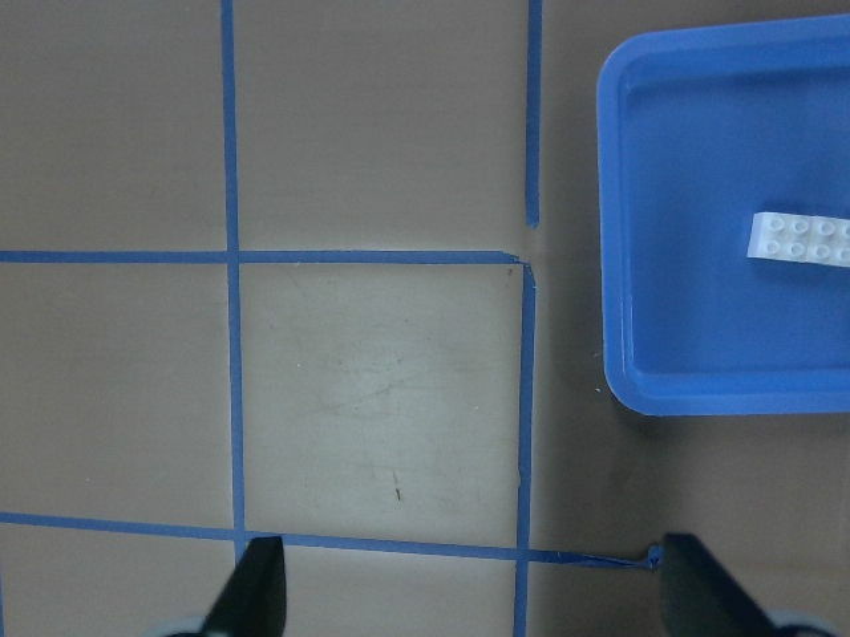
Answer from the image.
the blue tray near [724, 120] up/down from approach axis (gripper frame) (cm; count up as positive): 16.9
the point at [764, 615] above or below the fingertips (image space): below
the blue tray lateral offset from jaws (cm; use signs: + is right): 19.9
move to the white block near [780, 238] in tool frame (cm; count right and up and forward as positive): [23.1, 8.4, 28.2]
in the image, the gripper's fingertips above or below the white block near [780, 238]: below
